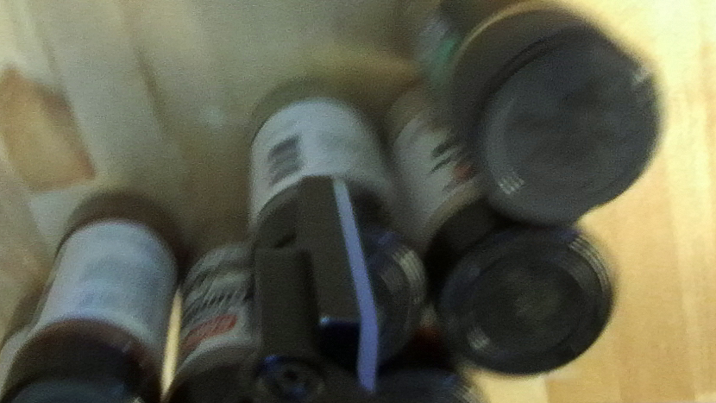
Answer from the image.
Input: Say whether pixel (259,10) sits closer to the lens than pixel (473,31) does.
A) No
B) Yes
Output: A
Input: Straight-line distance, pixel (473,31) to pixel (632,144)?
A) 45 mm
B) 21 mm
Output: A
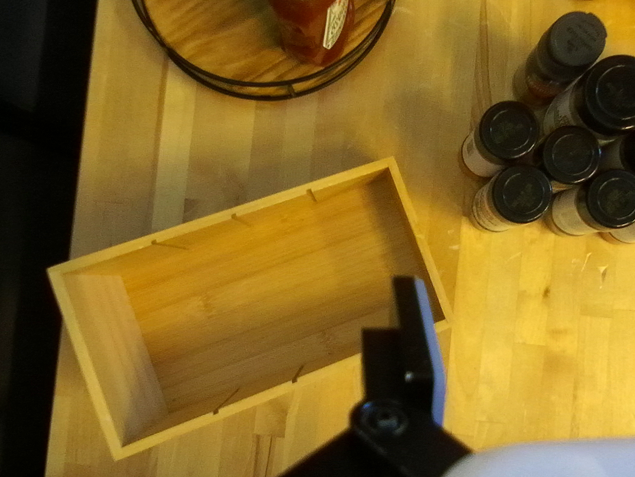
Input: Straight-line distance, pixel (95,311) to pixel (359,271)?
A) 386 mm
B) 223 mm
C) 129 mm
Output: B
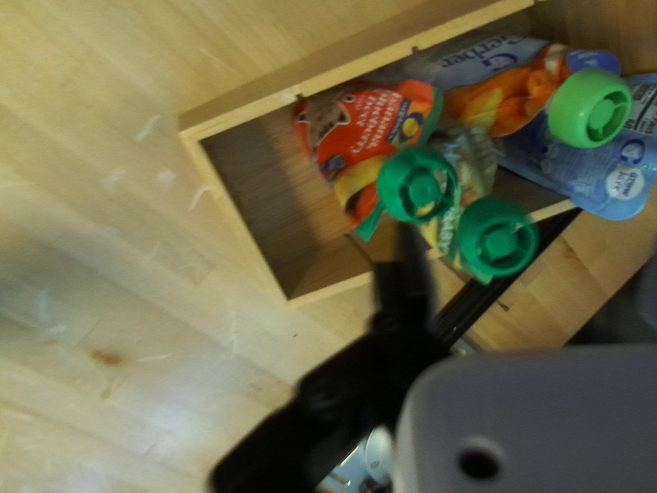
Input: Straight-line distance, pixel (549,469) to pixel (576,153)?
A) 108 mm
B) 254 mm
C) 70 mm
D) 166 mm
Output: B
